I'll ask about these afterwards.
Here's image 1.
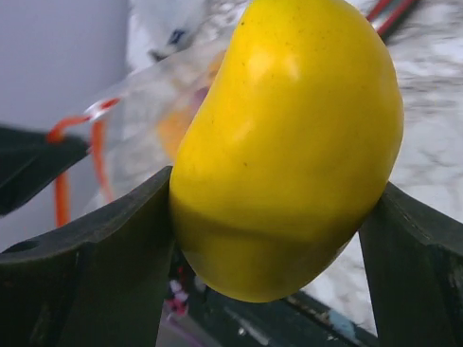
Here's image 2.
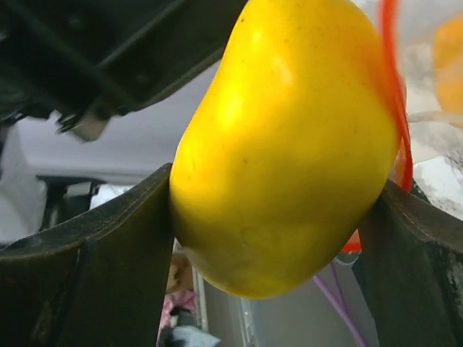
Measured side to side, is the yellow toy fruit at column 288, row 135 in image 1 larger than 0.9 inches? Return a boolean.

True

